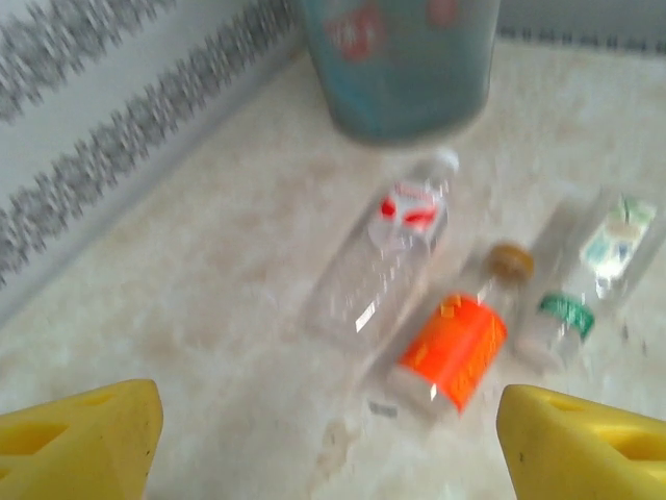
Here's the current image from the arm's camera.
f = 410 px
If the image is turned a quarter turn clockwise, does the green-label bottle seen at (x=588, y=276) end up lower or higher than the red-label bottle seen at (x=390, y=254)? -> Lower.
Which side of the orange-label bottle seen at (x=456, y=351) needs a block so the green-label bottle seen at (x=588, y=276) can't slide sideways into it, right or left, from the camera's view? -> Right.
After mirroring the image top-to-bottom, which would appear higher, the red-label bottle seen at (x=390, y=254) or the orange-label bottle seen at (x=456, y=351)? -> The orange-label bottle.
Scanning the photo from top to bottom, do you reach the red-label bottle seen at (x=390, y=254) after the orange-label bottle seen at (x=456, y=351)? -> No.
